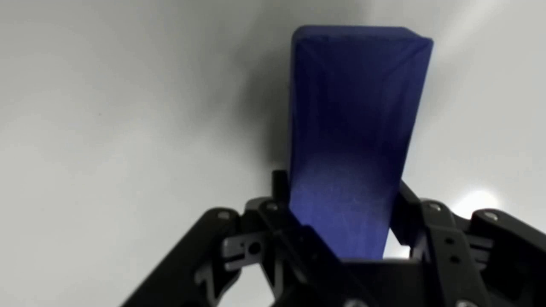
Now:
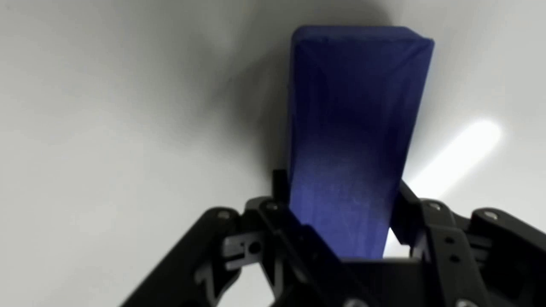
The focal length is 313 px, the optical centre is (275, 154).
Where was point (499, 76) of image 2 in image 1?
[495, 194]
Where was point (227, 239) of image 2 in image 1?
on the gripper
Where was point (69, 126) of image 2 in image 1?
[132, 211]
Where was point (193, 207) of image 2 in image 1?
hidden
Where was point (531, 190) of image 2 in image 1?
hidden
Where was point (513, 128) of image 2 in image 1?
hidden
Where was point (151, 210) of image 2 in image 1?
hidden
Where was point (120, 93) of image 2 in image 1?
[180, 187]
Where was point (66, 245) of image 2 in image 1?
out of view
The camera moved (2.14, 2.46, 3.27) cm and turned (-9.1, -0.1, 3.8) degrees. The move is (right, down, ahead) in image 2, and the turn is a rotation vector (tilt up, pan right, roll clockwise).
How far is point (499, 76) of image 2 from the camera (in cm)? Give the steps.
In image 1: (495, 194)
Lens distortion: small
Corrected for the turn = (495, 194) rotated by (9.1, 0.1, -3.8) degrees = (495, 130)
Disparity in y = 130 - 76 = 54 px
Pixels from centre = 130 - 154 = -24 px
Depth = (focal length * move down - pixels from centre * move ahead) / disparity = (313 * 2.46 - (-24) * 3.27) / 54 = (769.98 - (-78.48)) / 54 = 848.46 / 54 = 15.7 cm
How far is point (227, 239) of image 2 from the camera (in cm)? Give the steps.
In image 1: it moves with the camera, so can't triangulate
Estimated depth: about 10.8 cm
